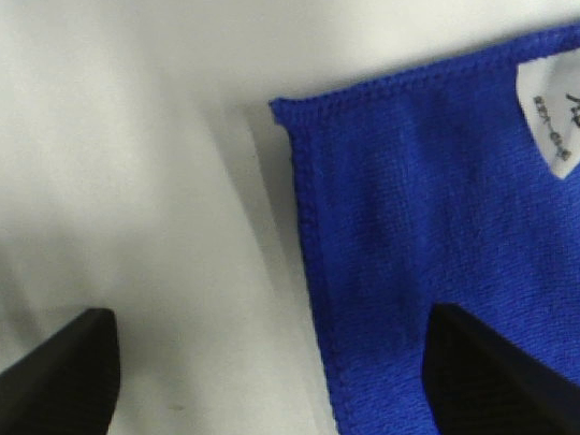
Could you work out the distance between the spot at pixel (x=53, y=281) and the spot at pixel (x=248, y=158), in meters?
About 0.054 m

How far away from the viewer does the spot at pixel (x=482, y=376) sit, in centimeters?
About 9.6 cm

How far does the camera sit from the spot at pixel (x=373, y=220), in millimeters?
About 130 mm

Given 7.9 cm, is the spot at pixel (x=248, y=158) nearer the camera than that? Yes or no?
No

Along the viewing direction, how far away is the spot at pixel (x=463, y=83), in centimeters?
About 12.6 cm

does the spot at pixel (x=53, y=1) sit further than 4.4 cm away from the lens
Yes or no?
Yes

